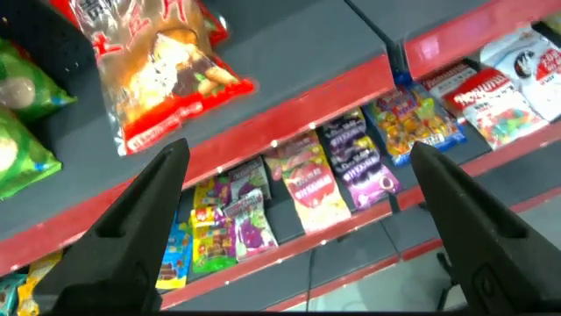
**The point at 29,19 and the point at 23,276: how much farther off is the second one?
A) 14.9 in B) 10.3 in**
A) 14.9 in

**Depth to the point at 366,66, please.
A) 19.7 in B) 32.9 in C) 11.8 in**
C) 11.8 in

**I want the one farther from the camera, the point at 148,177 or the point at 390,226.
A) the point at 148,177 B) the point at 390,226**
B) the point at 390,226

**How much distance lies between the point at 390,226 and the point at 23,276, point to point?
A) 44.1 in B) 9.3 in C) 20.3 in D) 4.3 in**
A) 44.1 in

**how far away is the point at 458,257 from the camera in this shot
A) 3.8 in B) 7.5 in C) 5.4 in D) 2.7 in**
A) 3.8 in

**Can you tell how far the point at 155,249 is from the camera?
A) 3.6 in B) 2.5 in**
A) 3.6 in

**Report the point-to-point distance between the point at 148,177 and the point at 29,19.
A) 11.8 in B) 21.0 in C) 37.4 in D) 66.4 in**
B) 21.0 in

